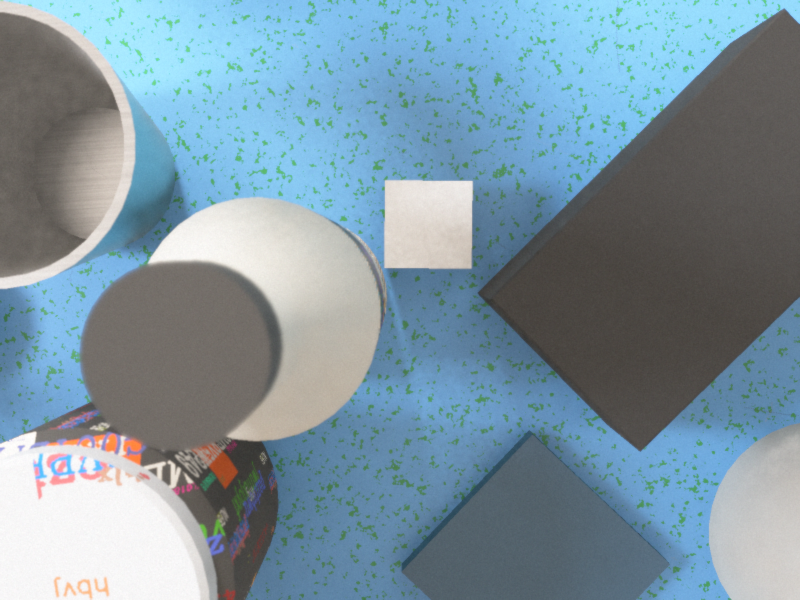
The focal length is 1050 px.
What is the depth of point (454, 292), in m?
0.395
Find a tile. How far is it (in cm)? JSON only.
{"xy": [533, 539], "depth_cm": 38.9}
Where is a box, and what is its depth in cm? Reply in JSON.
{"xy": [672, 244], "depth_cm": 33.8}
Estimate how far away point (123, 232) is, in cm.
32.2
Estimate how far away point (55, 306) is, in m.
0.396
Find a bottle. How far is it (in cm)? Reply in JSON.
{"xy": [235, 330], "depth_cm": 16.4}
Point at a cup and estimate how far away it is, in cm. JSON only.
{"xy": [70, 152], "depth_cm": 38.9}
